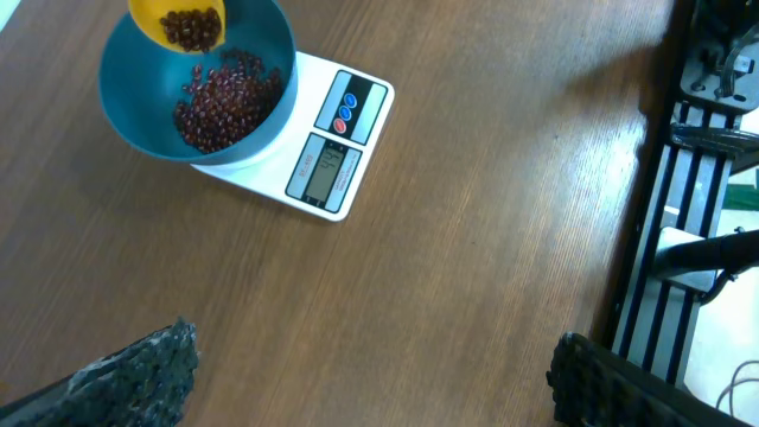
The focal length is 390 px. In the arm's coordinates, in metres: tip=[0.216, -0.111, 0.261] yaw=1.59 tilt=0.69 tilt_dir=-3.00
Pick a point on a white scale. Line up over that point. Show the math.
White scale: at (306, 171)
Where the gripper would land: (408, 315)
Gap right in the picture ~ -0.096 m
Gap up in the picture ~ 0.135 m
Picture right, in the arm's axes = (cos(yaw), sin(yaw)) = (cos(1.59), sin(1.59)) = (-0.019, 1.000)
Picture up, in the arm's axes = (-sin(yaw), cos(yaw)) = (-1.000, -0.019)
Move = gap right * picture right + gap up * picture up = -0.096 * (-0.019, 1.000) + 0.135 * (-1.000, -0.019) = (-0.133, -0.099) m
Goal = tip + move = (0.216, -0.111) + (-0.133, -0.099) = (0.083, -0.210) m
Length of the move = sqrt((-0.133)**2 + (-0.099)**2) = 0.166 m
Lined up to begin with (within 0.02 m)? 0.166 >= 0.02, so no
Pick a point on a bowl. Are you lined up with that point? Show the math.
Bowl: at (146, 71)
Where the gripper would land: (408, 315)
Gap right in the picture ~ -0.239 m
Gap up in the picture ~ 0.219 m
Picture right, in the arm's axes = (cos(yaw), sin(yaw)) = (cos(1.59), sin(1.59)) = (-0.019, 1.000)
Picture up, in the arm's axes = (-sin(yaw), cos(yaw)) = (-1.000, -0.019)
Move = gap right * picture right + gap up * picture up = -0.239 * (-0.019, 1.000) + 0.219 * (-1.000, -0.019) = (-0.214, -0.243) m
Goal = tip + move = (0.216, -0.111) + (-0.214, -0.243) = (0.002, -0.354) m
Length of the move = sqrt((-0.214)**2 + (-0.243)**2) = 0.324 m
Lined up (within 0.02 m)? 0.324 >= 0.02, so no
